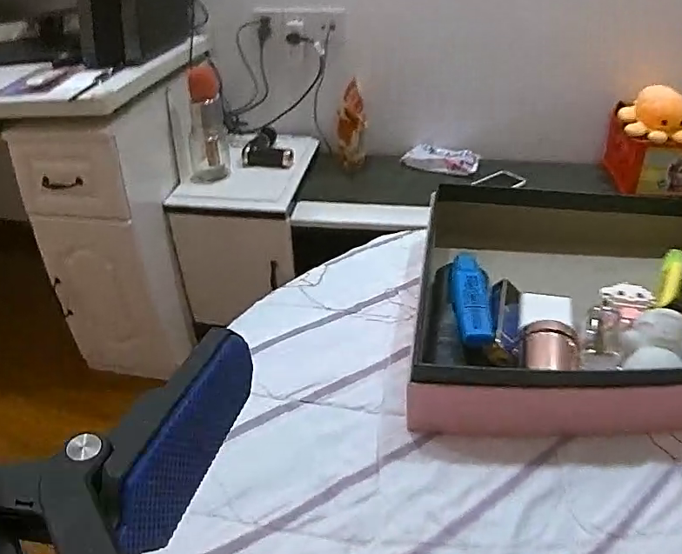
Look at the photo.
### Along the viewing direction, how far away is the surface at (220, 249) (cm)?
Approximately 122.3 centimeters.

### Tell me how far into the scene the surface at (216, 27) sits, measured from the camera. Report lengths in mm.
Approximately 1298 millimeters.

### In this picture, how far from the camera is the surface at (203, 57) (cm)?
Approximately 130.3 centimeters.

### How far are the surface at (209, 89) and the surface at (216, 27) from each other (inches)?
Approximately 12.3 inches.

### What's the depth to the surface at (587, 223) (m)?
Approximately 0.460 meters.

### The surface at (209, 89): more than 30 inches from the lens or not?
Yes.

